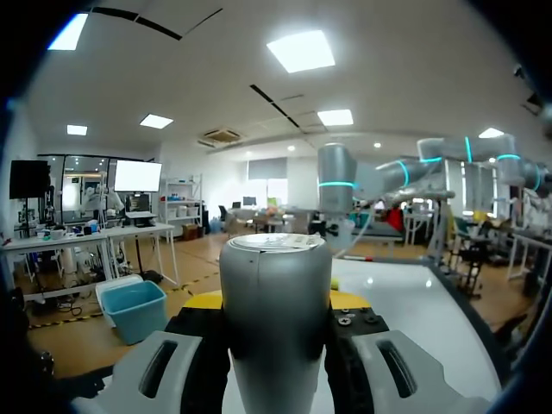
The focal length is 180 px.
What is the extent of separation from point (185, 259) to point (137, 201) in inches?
56.45

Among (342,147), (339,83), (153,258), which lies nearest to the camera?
(342,147)

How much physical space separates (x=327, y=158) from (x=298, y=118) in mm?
3264

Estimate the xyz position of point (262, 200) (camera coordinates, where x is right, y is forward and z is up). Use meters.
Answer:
(-0.530, 5.422, 0.388)

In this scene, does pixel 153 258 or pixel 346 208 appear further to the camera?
pixel 153 258

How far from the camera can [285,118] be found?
127.99 inches

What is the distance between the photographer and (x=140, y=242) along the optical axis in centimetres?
327.9

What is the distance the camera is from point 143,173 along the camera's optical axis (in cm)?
164.5

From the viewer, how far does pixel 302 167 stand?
4.961 m

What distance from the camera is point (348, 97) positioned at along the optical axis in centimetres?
230.1

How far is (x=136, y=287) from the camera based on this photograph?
1088mm

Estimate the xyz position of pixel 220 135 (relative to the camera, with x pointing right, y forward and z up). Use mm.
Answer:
(-1431, 3915, 1854)

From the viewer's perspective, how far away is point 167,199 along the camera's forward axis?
381.9cm

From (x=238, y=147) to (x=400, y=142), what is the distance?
14.052ft

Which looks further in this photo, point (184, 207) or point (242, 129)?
point (184, 207)

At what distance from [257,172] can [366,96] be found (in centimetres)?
391.5

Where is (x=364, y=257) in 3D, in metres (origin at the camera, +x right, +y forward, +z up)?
(0.395, 0.781, -0.207)

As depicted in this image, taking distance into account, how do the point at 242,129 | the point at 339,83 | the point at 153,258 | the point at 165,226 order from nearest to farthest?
the point at 165,226
the point at 339,83
the point at 153,258
the point at 242,129

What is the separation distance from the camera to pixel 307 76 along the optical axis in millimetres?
1877

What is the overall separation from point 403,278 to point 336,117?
3293mm

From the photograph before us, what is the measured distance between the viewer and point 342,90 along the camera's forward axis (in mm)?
2108

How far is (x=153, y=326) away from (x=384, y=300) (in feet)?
4.832

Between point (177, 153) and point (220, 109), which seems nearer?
point (220, 109)
